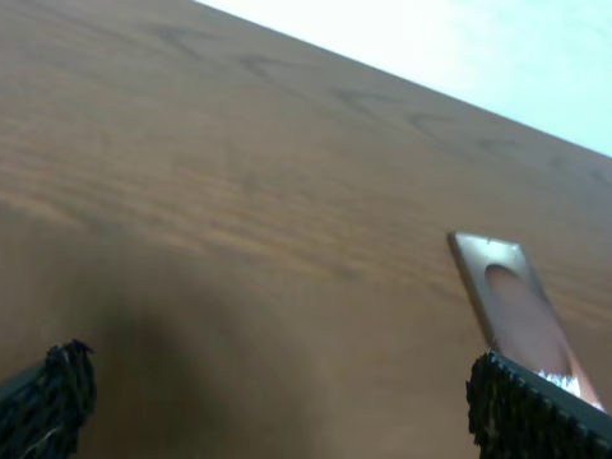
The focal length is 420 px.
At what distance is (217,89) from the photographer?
37.7 cm

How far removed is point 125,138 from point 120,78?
75mm

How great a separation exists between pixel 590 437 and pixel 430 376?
0.703ft

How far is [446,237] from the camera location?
373 millimetres

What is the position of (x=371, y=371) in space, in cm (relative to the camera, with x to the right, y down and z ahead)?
(3.9, 8.6, 25.2)

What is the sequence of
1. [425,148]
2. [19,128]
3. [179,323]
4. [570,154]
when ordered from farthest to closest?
[570,154] > [425,148] > [19,128] > [179,323]

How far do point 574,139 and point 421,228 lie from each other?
47.9 centimetres

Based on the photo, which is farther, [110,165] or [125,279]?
[110,165]

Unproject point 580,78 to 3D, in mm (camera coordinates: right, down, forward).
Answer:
(384, -212, 596)

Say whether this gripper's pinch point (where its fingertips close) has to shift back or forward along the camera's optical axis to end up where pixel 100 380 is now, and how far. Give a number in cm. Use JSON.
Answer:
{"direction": "forward", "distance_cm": 9.2}

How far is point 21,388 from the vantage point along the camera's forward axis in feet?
0.24

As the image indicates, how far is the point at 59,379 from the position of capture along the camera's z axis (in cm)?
8.5

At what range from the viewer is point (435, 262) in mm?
345

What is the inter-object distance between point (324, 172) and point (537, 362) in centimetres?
21.8

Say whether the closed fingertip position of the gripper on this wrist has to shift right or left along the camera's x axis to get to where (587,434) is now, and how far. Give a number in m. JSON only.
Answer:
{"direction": "right", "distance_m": 0.050}

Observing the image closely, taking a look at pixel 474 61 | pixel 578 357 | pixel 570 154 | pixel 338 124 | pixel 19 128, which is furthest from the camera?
pixel 570 154

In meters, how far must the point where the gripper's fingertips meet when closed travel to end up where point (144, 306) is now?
0.15

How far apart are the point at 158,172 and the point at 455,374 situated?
243 millimetres

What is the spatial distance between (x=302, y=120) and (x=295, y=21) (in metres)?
0.17

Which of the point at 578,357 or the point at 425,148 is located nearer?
the point at 578,357

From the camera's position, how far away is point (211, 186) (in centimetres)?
29.6

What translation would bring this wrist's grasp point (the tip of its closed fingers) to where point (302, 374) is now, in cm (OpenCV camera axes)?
(0.4, 4.8, 13.8)

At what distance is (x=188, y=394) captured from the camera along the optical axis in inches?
7.88

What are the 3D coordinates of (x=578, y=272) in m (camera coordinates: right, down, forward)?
(0.271, 0.043, 0.426)

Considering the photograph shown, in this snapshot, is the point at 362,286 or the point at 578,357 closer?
the point at 362,286

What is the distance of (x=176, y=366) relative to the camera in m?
0.21

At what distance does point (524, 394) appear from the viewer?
82mm
